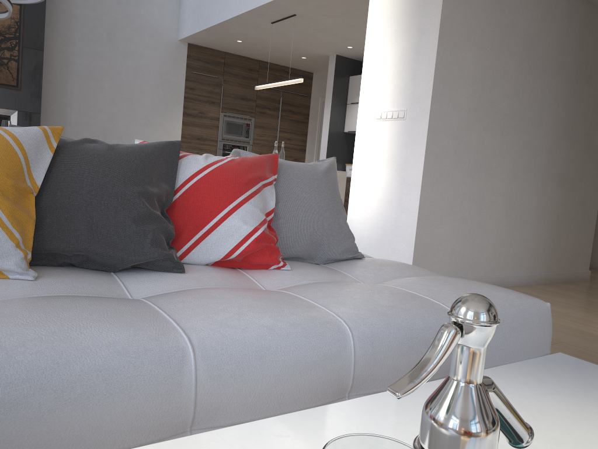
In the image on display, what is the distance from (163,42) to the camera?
7.23 meters

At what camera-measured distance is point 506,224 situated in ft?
13.9

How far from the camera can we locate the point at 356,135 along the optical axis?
4.17 meters

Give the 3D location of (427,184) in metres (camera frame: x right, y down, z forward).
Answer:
(0.90, -0.28, 3.64)

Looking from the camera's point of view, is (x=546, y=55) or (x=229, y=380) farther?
(x=546, y=55)

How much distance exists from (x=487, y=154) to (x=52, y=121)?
5311 mm

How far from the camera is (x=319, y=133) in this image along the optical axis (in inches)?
352

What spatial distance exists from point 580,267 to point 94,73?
6.15 metres

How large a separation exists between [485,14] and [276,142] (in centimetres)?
265

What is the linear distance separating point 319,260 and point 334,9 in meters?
4.10

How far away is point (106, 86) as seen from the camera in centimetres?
688

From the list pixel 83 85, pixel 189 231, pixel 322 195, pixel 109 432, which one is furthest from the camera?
pixel 83 85

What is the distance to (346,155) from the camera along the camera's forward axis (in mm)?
7616

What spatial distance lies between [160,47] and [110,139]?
1481mm

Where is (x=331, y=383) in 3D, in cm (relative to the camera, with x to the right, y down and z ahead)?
(8, 37, 122)

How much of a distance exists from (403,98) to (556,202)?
1907 mm

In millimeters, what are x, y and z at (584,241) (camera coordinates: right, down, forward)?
(2764, 167, 5008)

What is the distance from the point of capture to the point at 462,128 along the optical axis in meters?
3.77

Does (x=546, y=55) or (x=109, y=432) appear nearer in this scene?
(x=109, y=432)

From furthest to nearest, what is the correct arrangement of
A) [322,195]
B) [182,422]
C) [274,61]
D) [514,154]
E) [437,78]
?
[274,61], [514,154], [437,78], [322,195], [182,422]

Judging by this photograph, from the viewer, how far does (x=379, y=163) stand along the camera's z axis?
12.9 ft

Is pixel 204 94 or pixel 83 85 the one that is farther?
pixel 204 94

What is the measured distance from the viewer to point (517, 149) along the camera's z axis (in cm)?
419
